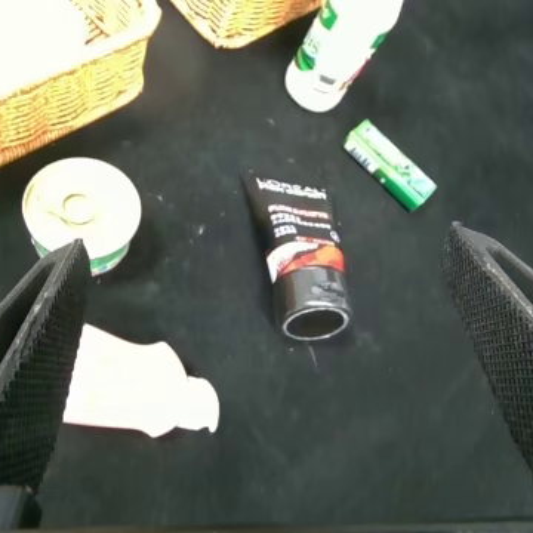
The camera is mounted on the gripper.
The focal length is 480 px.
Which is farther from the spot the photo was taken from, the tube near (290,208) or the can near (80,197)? The tube is farther.
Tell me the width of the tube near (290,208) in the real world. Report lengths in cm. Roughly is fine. The tube near (290,208): about 5 cm.
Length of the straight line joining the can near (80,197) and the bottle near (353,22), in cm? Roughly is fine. About 22 cm.
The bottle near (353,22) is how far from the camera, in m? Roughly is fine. It's about 0.33 m away.
